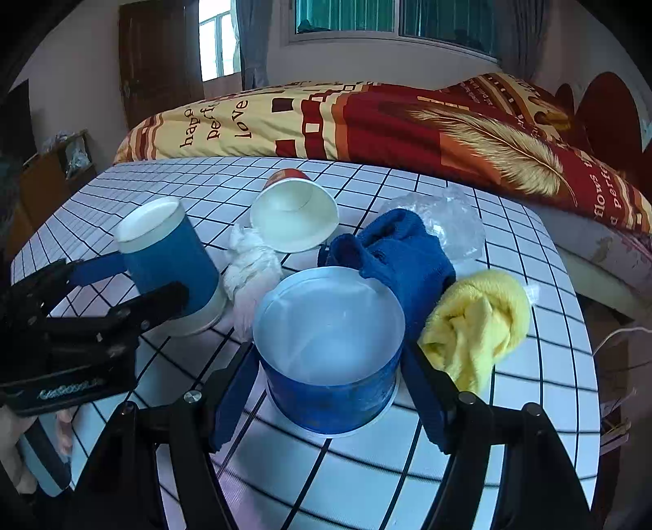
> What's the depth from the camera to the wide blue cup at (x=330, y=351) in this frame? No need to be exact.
Roughly 4 inches from the viewpoint.
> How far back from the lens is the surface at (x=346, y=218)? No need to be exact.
The surface at (x=346, y=218) sits about 10 inches away.
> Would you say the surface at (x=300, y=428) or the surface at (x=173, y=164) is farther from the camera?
The surface at (x=173, y=164) is deeper.
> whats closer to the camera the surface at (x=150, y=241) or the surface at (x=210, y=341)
The surface at (x=150, y=241), I think.
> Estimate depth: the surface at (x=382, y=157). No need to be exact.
The camera is 15 inches from the surface at (x=382, y=157).
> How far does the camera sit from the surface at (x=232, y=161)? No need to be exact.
I'd say 16 inches.
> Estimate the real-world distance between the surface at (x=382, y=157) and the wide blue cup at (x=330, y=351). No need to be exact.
15 inches
